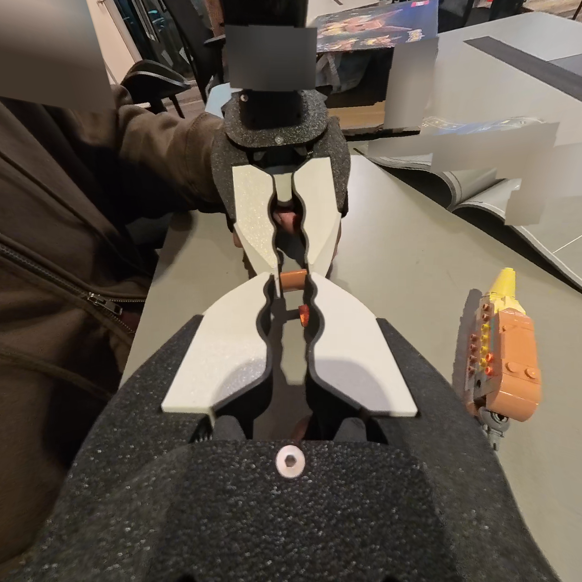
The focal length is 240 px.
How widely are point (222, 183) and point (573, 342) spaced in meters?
0.27

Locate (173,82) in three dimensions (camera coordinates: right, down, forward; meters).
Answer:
(-0.173, -0.307, 0.359)

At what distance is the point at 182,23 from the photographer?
1508 millimetres

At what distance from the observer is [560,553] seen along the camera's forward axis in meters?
0.12

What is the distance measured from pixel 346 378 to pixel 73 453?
218mm

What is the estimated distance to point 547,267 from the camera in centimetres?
20.4

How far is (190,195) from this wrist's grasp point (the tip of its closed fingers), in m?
0.23

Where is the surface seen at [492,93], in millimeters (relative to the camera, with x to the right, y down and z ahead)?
(311, -305, 377)

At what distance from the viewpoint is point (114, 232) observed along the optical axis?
0.28 m

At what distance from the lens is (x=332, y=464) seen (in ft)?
0.16

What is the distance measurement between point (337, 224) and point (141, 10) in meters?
1.84

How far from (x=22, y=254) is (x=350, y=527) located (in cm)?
24.6

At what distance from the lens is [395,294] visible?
213mm

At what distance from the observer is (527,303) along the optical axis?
0.625 ft

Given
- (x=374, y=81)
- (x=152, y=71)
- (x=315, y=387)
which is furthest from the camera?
(x=374, y=81)

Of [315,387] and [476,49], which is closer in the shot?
[315,387]

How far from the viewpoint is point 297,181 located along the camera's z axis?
16.3cm

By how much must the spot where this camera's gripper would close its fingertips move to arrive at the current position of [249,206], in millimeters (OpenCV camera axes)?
(-27, -46, 14)

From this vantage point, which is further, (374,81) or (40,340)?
(374,81)

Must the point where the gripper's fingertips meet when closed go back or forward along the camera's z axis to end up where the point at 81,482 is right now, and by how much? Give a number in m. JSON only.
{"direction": "back", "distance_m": 0.095}

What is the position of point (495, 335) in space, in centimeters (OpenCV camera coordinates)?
(11.9, 2.6, 14.3)

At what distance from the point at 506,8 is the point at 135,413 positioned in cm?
265.7

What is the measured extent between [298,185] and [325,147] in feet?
0.12

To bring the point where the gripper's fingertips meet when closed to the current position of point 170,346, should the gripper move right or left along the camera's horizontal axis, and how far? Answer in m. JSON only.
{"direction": "left", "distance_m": 0.039}

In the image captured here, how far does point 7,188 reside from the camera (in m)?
0.17

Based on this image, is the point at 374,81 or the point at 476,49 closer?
the point at 374,81

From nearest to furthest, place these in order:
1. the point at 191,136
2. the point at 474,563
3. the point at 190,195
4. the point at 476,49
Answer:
the point at 474,563, the point at 191,136, the point at 190,195, the point at 476,49
